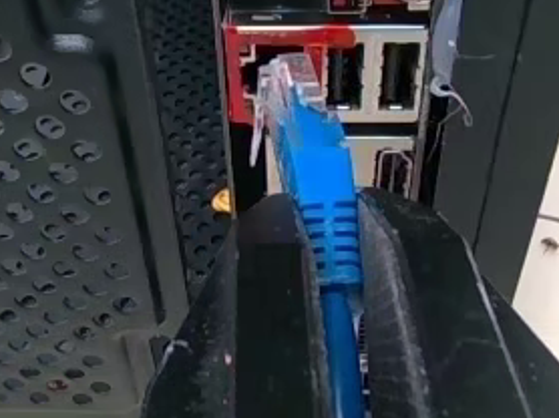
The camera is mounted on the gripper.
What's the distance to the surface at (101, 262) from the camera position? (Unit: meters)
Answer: 0.157 m or so.
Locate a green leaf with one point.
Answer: There isn't a green leaf in this view.
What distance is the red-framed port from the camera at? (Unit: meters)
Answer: Roughly 0.125 m.
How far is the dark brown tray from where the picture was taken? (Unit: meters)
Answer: I can't find the dark brown tray in this picture.
